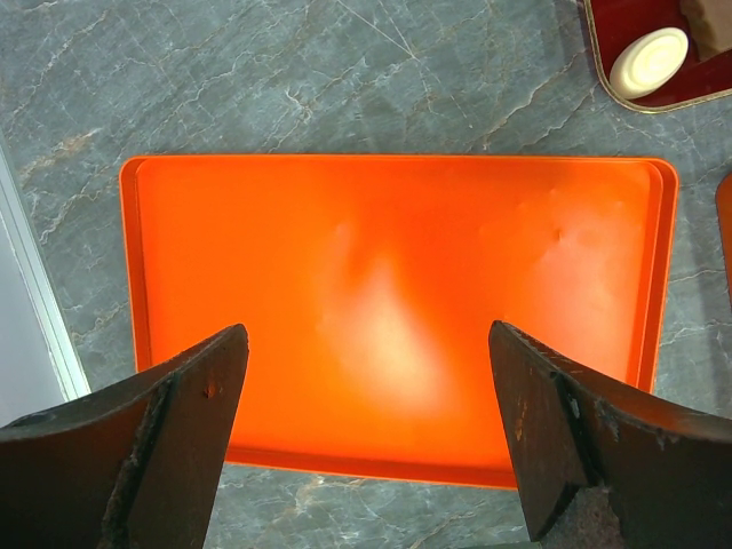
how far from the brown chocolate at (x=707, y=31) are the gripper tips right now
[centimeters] about 22.7 cm
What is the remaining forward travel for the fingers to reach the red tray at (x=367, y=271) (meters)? about 0.098 m
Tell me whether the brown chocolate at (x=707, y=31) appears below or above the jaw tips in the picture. above
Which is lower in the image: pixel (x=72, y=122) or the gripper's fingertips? the gripper's fingertips
